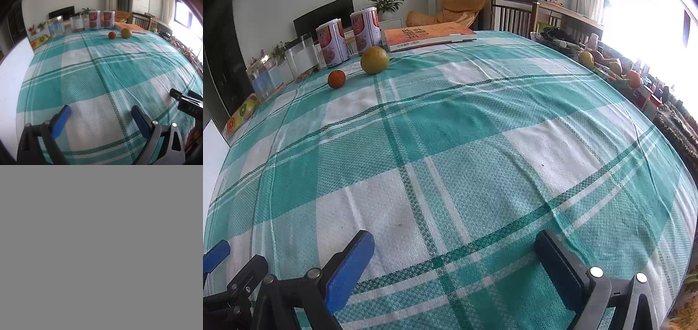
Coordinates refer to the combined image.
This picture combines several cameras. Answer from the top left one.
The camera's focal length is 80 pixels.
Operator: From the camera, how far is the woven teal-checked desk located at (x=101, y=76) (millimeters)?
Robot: 150
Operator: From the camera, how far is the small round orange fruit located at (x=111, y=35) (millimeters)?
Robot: 256
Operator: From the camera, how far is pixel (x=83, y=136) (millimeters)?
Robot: 88
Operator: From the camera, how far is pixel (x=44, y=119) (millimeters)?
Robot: 97
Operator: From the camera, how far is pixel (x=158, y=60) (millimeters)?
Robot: 194
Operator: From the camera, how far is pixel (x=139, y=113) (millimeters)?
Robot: 85
